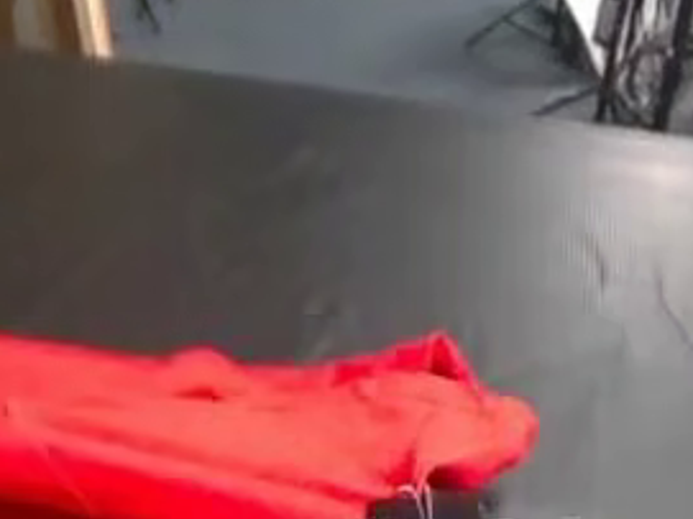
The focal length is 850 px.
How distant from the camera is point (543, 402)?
12.99 inches

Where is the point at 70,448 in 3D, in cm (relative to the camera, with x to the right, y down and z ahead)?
(-7.8, 5.4, 23.8)

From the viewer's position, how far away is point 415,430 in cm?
27.5

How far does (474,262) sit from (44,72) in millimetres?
377

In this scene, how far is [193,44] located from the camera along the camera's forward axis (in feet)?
10.865

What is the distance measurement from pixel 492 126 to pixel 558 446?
293 mm

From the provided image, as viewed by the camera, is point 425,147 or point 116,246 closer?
point 116,246

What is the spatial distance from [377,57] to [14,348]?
9.982 ft

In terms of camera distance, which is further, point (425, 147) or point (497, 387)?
point (425, 147)

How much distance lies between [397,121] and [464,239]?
153mm

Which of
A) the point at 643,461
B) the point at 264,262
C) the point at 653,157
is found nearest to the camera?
the point at 643,461

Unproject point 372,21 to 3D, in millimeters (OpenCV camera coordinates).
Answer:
(114, -1001, 3630)

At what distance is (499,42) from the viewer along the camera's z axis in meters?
3.423

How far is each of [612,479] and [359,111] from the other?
34.2cm

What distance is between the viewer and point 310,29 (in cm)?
350.8

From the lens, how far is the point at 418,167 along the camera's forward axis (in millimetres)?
504

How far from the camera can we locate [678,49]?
2.033m

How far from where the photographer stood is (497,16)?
3739 mm

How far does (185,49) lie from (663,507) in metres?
3.175

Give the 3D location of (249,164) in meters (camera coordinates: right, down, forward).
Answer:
(-0.057, -0.055, 0.504)

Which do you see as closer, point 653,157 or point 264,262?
point 264,262

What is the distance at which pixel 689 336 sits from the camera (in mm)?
369

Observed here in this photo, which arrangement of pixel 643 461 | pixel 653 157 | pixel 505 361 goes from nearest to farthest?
pixel 643 461 < pixel 505 361 < pixel 653 157
